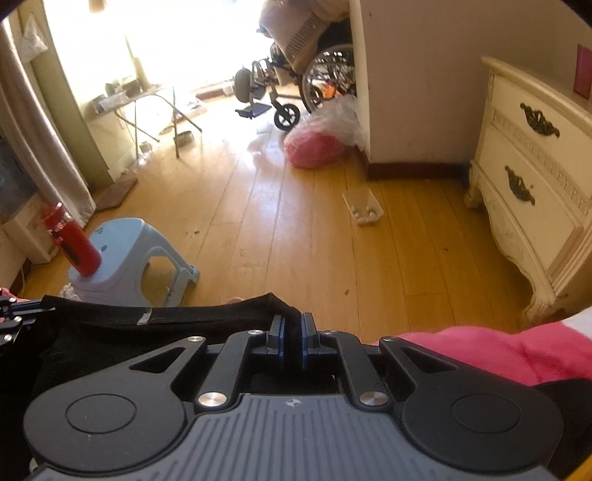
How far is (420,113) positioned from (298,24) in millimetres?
595

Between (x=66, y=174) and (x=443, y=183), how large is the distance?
174.6 centimetres

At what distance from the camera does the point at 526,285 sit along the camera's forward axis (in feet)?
1.97

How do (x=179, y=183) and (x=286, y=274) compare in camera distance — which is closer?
(x=286, y=274)

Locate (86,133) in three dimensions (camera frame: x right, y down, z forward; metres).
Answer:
(-1.206, -0.712, 1.149)

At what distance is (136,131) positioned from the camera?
1.45 metres

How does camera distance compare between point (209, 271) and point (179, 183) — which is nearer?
point (209, 271)

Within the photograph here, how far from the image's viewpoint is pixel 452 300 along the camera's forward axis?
640 mm

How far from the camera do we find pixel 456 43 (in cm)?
56.7

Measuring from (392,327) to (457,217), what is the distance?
0.48 metres

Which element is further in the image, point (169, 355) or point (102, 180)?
point (102, 180)

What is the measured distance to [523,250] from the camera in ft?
1.71

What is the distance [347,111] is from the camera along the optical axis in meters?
1.05

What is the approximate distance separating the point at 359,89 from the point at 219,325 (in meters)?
1.04

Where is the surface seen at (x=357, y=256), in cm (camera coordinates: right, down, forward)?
(18.1, 0.1, 78.8)

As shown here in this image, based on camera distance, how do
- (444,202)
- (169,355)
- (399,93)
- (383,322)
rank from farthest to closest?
1. (444,202)
2. (399,93)
3. (383,322)
4. (169,355)

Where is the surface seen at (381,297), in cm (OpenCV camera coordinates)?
(22.2, 10.7, 68.9)

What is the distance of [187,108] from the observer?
1945 millimetres

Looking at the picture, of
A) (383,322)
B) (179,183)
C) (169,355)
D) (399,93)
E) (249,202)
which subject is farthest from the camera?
(179,183)

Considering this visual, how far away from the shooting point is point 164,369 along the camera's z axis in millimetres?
70

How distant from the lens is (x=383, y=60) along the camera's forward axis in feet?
2.23

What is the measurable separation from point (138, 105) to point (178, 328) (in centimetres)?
199.7

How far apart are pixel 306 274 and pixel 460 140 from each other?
761mm
